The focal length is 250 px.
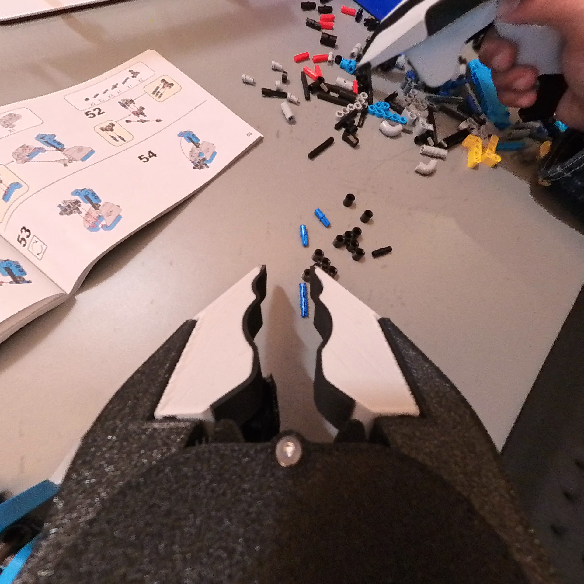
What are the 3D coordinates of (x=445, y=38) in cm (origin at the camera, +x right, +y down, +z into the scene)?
(11.9, -19.6, 19.0)

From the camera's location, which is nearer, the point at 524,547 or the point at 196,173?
the point at 524,547

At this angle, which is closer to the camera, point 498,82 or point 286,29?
point 498,82

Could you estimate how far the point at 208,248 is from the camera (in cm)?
17.5

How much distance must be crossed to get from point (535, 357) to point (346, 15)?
1.268 feet

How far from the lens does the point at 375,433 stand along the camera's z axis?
64 millimetres

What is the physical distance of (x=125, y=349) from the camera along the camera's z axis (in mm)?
150

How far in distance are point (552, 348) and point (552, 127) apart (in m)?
0.239

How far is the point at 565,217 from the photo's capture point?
240 millimetres

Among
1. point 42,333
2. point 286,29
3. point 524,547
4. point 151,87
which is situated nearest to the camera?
point 524,547

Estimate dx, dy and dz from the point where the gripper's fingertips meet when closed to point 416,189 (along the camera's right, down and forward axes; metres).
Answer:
(0.112, -0.078, 0.068)

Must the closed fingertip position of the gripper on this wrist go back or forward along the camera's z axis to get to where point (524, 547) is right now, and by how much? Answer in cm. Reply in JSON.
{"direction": "back", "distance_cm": 11.0}

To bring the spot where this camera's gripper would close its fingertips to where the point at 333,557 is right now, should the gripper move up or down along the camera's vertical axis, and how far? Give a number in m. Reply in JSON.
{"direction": "down", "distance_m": 0.056}

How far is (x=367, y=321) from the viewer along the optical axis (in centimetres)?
9.3

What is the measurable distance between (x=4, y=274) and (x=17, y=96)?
150mm

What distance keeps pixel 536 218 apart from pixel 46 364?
40.1 cm

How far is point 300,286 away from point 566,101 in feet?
0.892

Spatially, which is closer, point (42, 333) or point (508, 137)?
point (42, 333)

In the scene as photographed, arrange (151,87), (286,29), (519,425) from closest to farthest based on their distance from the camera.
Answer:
(519,425)
(151,87)
(286,29)

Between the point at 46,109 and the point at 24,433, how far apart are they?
0.696 feet

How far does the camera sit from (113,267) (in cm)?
16.2

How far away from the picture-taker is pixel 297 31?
0.251 m

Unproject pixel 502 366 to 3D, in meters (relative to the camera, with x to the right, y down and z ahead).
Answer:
(0.160, 0.057, 0.186)

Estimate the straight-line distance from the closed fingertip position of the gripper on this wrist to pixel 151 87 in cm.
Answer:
19.9

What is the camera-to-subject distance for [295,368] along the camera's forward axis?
6.41 inches

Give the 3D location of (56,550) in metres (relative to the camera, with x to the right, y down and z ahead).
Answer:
(-0.040, 0.044, 0.042)

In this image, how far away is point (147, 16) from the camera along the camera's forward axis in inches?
8.81
